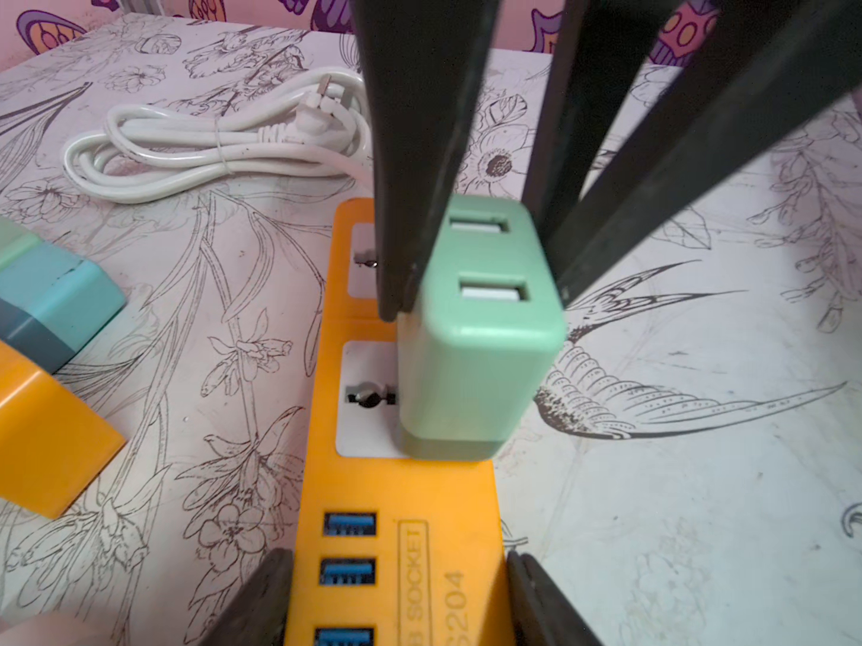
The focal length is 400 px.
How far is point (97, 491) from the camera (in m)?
0.14
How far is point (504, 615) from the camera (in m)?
0.08
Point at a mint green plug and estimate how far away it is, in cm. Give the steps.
Position in the image: (482, 332)
Edge pixels: (414, 306), (549, 366)
Apparent size = sqrt((549 - 414)^2 + (366 - 306)^2) = 148 px
Physical size ≈ 2.6 cm
Depth = focal length * physical size / apparent size = 400 * 2.6 / 148 = 7.0 cm
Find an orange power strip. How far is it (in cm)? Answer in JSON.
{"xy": [399, 620], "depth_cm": 7.7}
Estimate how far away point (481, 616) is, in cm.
7.8
